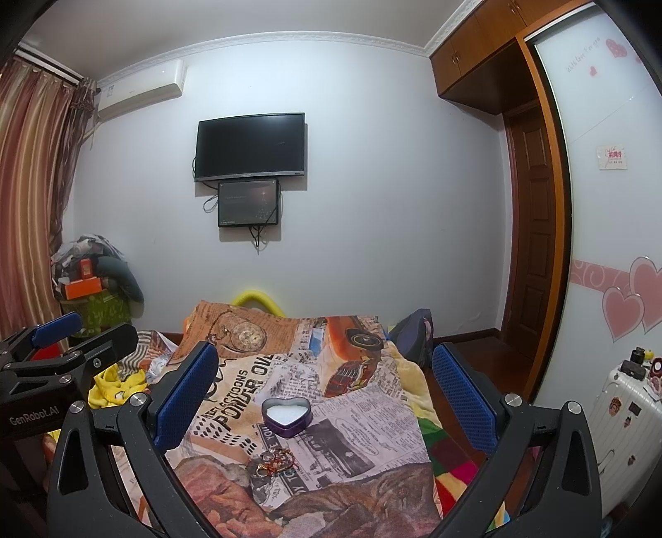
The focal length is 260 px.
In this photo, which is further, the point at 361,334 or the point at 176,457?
the point at 361,334

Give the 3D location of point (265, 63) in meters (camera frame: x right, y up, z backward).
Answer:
(-0.423, 1.555, -1.389)

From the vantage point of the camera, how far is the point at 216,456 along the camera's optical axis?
0.970 feet

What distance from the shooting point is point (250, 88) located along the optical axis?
142.2cm

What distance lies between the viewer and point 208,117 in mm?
1431

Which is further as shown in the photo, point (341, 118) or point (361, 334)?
point (341, 118)

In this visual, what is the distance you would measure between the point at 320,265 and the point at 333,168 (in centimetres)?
65.2

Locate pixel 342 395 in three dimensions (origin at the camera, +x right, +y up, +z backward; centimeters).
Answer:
(4.5, -28.2, -54.4)

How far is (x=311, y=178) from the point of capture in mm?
1589

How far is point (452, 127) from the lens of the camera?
5.263ft

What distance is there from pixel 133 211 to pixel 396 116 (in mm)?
2064

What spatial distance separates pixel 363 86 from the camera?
1.49 meters

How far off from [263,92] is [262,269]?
4.163ft

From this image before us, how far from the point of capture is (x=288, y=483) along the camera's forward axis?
28.3 cm

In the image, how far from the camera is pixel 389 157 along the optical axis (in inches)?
63.36

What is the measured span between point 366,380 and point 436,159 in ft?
5.53

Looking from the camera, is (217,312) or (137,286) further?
(137,286)
